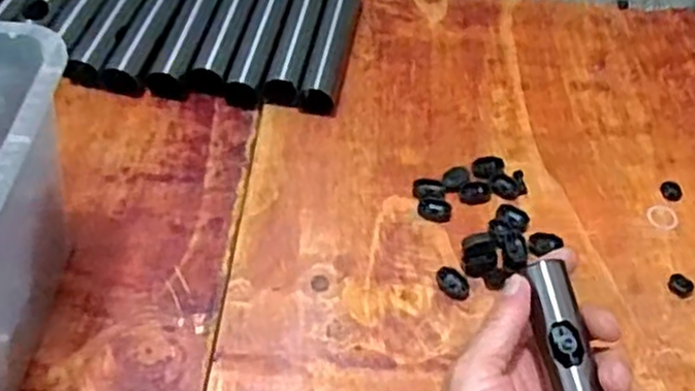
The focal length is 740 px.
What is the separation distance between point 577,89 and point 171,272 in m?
0.328

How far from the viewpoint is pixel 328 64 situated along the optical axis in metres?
0.547

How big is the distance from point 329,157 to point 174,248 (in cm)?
12.3

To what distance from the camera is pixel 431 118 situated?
539mm

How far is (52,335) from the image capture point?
1.394 feet

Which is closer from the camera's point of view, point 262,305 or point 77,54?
point 262,305

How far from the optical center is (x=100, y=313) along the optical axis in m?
0.436

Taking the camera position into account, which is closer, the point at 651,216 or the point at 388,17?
the point at 651,216

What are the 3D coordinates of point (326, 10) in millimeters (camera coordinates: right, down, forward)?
(-16, -144, 580)

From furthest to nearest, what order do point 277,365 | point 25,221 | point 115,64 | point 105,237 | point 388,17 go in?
point 388,17
point 115,64
point 105,237
point 277,365
point 25,221

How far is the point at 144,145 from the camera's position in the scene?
0.513 m

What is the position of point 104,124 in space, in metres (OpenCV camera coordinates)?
(-0.167, -0.049, 0.522)

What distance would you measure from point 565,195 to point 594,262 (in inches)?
2.12

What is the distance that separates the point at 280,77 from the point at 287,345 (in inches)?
7.72

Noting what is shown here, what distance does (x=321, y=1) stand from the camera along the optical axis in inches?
23.02

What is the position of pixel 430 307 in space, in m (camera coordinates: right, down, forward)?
(0.050, 0.067, 0.442)

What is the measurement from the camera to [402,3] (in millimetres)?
617

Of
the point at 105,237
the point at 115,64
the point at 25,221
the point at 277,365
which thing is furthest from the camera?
the point at 115,64

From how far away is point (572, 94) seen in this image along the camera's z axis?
1.830 feet

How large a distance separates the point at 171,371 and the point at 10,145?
157mm

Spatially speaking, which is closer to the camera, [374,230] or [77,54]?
[374,230]

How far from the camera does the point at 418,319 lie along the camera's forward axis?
43.7cm

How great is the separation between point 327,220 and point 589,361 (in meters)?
0.191
